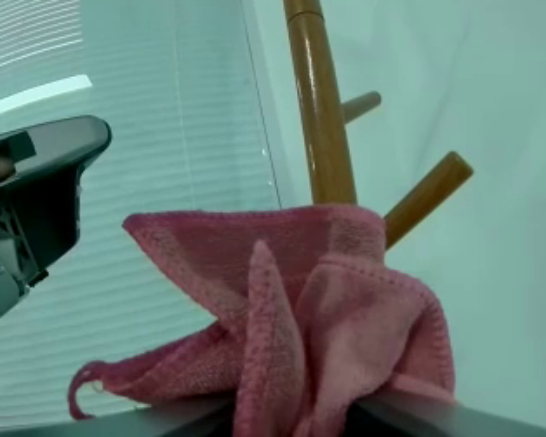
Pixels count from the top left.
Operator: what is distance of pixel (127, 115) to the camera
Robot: ~46.9 cm
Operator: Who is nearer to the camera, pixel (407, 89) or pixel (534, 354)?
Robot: pixel (534, 354)
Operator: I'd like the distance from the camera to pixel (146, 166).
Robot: ~46.9 cm
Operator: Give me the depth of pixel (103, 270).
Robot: ~43.4 cm
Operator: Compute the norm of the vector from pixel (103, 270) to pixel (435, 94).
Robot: ~68.9 cm
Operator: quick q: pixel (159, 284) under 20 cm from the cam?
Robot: no
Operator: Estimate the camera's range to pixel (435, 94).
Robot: ~42.5 cm
